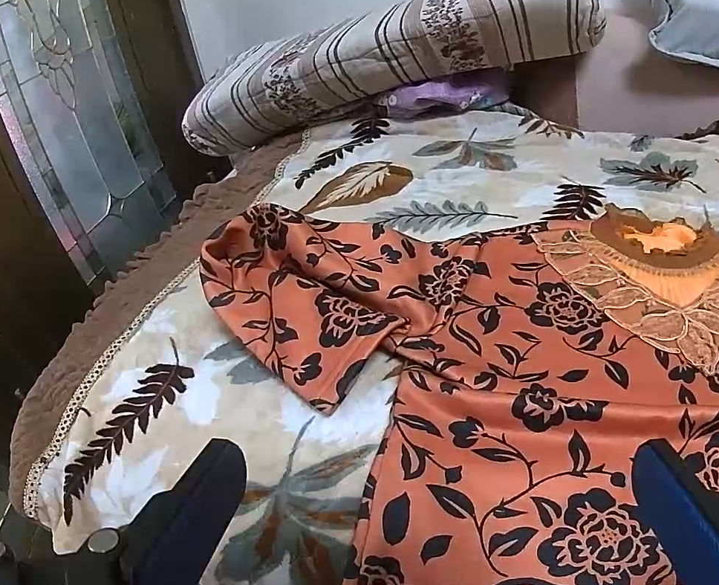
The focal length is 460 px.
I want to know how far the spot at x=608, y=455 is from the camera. The camera depth at the spot at x=608, y=455 is 255 millimeters.
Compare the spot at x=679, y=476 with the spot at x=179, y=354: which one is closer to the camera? Comparing how far the spot at x=679, y=476 and the spot at x=179, y=354 are from the camera, the nearer is the spot at x=679, y=476.
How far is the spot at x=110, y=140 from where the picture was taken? The z-distance from the camera to the spot at x=110, y=140 is 929 millimeters.
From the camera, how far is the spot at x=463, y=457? In camera coordinates, the spot at x=463, y=457 has a depth of 285 millimeters.
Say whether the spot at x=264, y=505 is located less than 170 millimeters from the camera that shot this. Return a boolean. false
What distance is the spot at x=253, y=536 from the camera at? The camera is separated from the spot at x=253, y=536 by 289 millimeters.
